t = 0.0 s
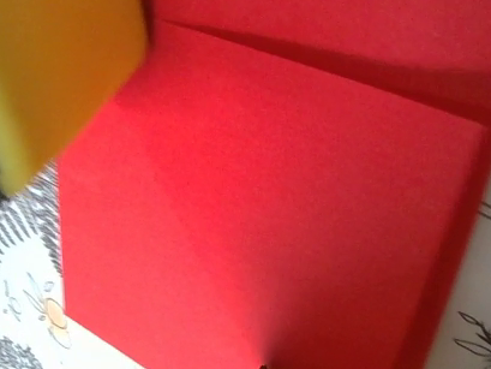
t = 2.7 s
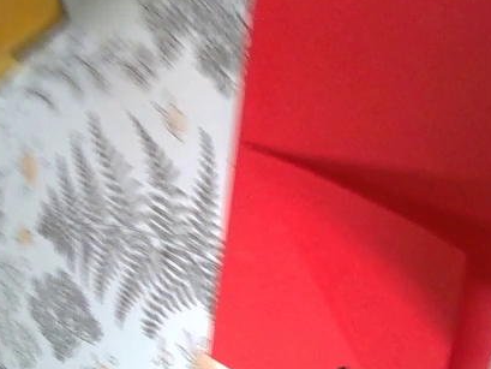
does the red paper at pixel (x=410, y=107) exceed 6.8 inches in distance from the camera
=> No
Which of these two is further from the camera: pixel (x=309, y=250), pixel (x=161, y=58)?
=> Pixel (x=161, y=58)
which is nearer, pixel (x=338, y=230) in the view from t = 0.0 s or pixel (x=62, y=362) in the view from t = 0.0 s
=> Pixel (x=338, y=230) in the view from t = 0.0 s
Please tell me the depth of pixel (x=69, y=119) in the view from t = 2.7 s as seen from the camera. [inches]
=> About 9 inches
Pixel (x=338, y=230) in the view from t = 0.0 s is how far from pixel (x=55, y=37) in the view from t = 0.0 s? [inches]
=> About 2 inches
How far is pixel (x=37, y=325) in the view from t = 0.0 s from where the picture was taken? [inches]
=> About 6 inches
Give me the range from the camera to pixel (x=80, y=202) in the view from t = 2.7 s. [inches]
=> About 9 inches
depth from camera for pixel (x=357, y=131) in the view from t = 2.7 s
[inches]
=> About 5 inches
